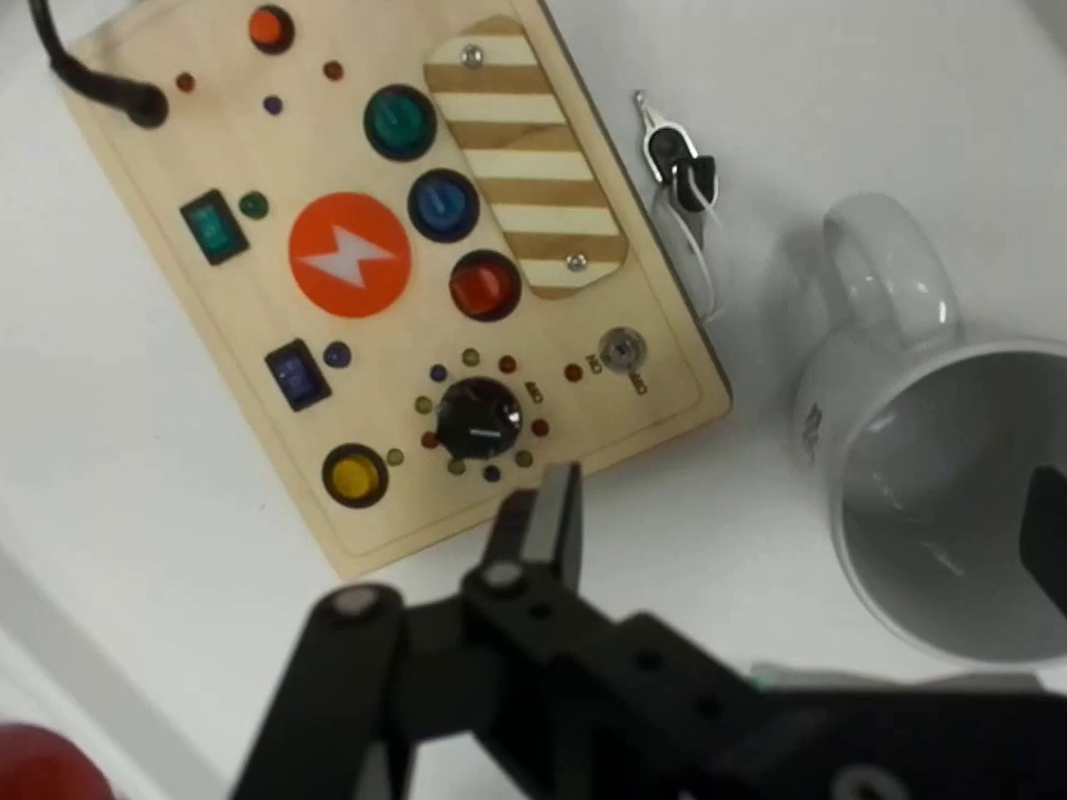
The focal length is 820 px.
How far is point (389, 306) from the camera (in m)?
0.26
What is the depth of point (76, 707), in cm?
31.6
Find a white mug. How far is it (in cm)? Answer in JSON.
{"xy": [945, 501], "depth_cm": 27.6}
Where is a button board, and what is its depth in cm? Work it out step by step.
Pixel: (399, 343)
Endpoints: (193, 324), (598, 124)
Size in the image = √((598 − 193)² + (324 − 124)²) = 452 px
Real size ≈ 14.7 cm
Distance = focal length × real size ÷ size in the image = 820 × 14.7 ÷ 452 = 26.7 cm
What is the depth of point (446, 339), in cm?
26.3
